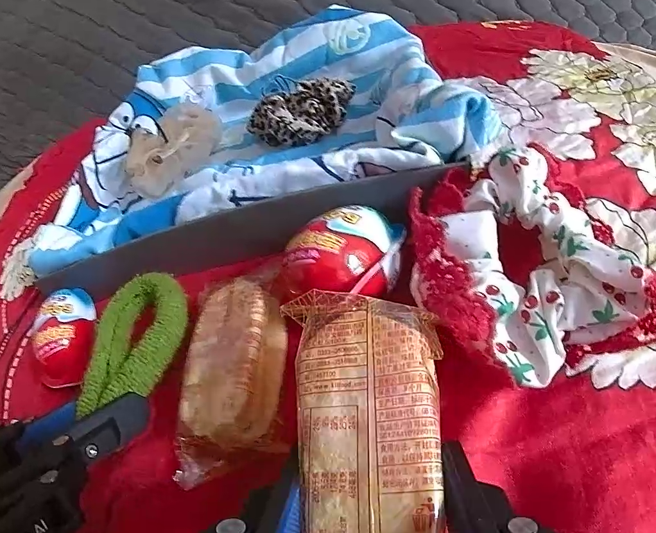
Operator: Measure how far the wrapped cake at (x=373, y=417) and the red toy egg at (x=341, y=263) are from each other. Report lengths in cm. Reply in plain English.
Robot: Around 7.2 centimetres.
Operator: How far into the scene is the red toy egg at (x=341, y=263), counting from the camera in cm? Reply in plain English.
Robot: About 15.4 centimetres from the camera.
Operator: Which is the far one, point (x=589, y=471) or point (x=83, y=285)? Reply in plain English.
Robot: It's point (x=83, y=285).
